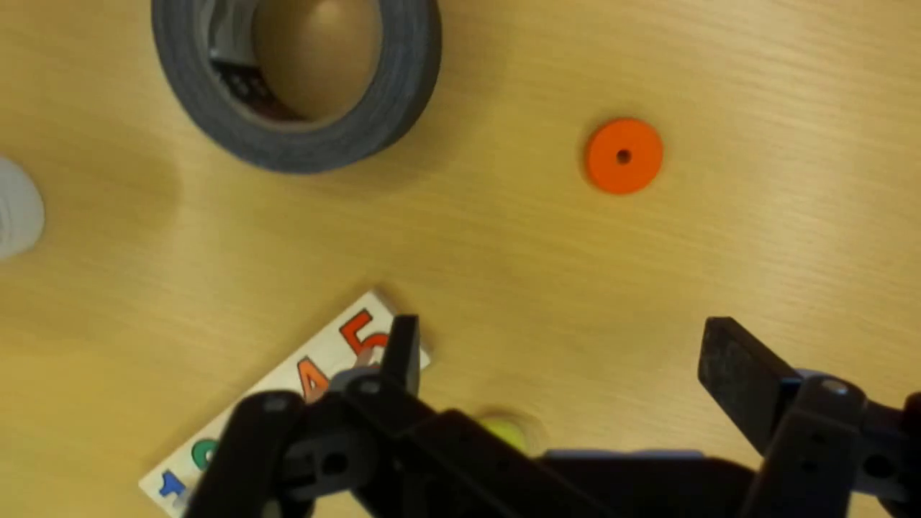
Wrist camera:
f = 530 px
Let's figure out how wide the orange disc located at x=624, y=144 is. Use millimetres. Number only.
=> 37
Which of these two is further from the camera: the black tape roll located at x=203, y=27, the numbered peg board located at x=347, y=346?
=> numbered peg board
